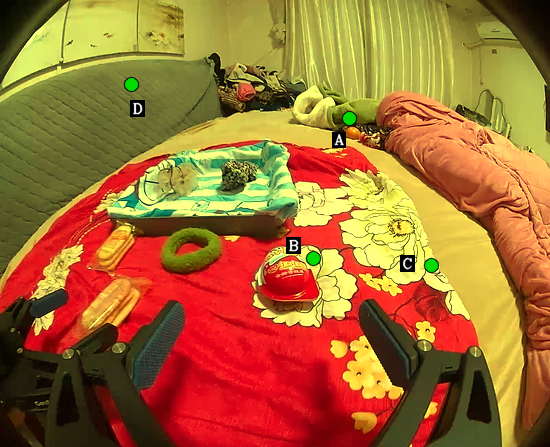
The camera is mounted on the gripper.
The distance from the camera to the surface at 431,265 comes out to 19.9 cm.
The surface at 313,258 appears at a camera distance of 23.4 cm.
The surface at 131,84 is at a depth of 67.7 cm.
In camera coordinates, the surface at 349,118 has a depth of 76.3 cm.
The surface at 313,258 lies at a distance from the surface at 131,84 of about 121.8 cm.
